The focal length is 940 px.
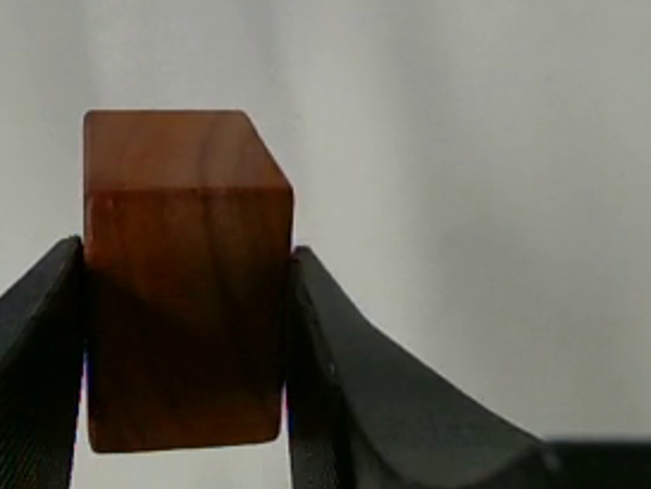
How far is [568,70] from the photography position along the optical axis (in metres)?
0.447

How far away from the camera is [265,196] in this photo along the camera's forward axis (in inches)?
5.23

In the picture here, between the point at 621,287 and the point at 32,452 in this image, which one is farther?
the point at 621,287

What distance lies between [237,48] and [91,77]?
0.453 ft

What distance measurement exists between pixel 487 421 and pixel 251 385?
64 millimetres

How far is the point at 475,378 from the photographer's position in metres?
0.448

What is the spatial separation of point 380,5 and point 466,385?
21.1 cm

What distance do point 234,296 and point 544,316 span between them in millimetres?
318

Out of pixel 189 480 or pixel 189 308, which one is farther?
pixel 189 480

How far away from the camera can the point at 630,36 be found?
434 millimetres

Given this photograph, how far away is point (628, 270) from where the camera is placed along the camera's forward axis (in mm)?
417

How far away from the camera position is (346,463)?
0.075m

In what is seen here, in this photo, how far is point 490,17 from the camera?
0.476m

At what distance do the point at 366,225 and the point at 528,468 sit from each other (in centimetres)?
45.6

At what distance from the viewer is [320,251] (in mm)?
511

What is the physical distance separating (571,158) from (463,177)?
0.177 feet

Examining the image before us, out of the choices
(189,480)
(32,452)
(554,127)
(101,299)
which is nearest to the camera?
(32,452)

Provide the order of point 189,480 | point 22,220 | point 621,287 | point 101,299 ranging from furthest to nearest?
point 22,220 > point 189,480 > point 621,287 > point 101,299

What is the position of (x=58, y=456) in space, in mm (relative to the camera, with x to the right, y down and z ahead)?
(-34, 27, 119)

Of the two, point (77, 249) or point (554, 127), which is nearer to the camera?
point (77, 249)

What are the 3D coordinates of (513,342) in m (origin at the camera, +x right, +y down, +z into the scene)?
(0.084, 0.043, 0.441)

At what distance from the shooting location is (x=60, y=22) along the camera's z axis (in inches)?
27.02

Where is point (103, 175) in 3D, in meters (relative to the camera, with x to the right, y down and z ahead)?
(-0.032, -0.010, 0.133)
